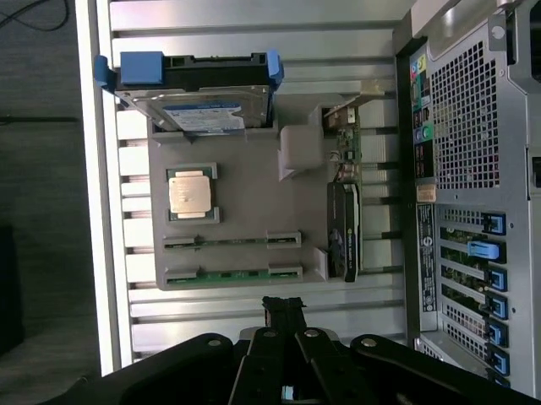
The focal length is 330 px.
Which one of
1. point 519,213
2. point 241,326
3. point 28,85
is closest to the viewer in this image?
point 519,213

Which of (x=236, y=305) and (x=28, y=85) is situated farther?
(x=28, y=85)

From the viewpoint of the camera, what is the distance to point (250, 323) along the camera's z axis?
14.82 inches

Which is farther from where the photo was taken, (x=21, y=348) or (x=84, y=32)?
(x=21, y=348)

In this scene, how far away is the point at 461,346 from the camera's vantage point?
0.32 metres

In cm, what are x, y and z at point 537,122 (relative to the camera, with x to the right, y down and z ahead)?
(17.0, -5.3, 20.9)

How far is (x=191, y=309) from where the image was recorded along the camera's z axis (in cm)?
37.4

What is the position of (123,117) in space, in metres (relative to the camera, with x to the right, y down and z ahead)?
(-0.162, -0.098, 0.366)

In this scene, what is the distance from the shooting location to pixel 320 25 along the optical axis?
1.222 ft

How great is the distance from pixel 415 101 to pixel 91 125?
351 millimetres

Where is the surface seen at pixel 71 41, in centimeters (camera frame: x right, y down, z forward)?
(-71.3, -59.3, 118.3)

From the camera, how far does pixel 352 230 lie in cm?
29.7

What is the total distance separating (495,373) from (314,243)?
7.49 inches

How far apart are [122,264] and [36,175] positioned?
1.07 metres

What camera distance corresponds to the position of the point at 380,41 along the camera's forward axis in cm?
37.3

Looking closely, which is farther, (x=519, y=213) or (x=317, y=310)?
(x=317, y=310)

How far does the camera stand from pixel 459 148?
11.12 inches

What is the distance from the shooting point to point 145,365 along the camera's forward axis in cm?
8.6

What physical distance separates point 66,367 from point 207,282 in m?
1.20

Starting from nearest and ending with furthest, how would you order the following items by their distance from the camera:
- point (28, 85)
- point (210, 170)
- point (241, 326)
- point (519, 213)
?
point (519, 213)
point (210, 170)
point (241, 326)
point (28, 85)

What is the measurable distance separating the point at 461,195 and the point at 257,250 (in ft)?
0.67

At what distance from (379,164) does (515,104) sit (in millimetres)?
166

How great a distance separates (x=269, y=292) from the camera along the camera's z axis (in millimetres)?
375
